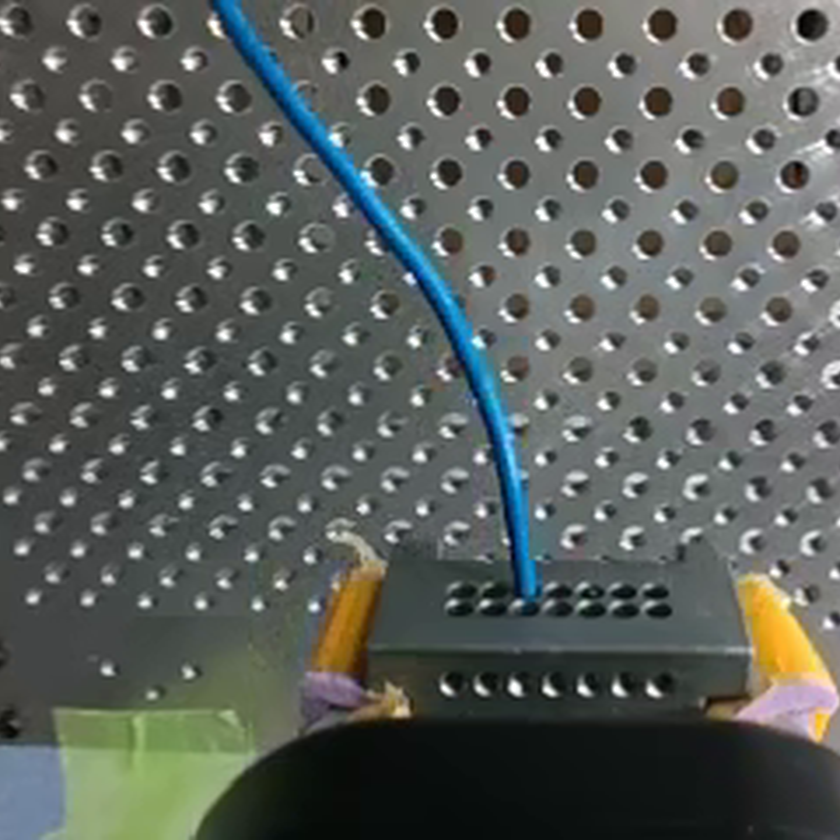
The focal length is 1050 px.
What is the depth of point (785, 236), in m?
0.314
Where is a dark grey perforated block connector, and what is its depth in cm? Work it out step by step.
Location: (628, 645)
Opposite edges: (372, 631), (743, 631)
Size in pixels = 743 - 372 = 371 px
Real size ≈ 4.1 cm
Depth = focal length × real size / size in pixels = 1050 × 4.1 / 371 = 11.6 cm
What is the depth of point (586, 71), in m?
0.295
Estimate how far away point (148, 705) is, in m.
0.394
